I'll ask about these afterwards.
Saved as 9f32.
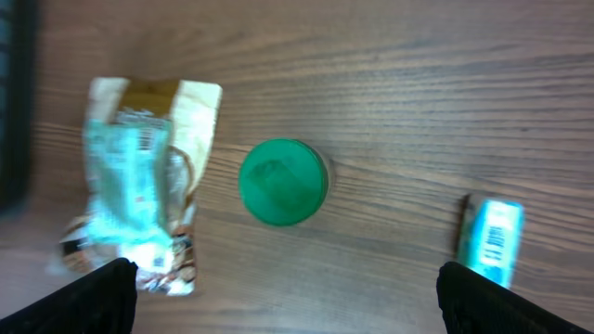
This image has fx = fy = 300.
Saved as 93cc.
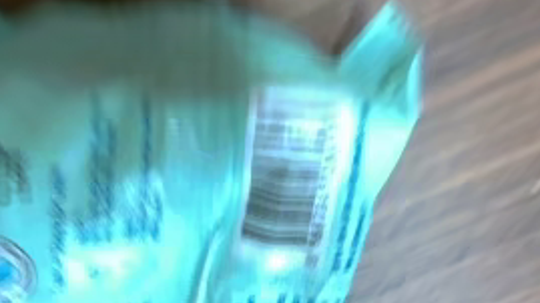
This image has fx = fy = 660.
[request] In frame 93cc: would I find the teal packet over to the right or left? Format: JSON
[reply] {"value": "left"}
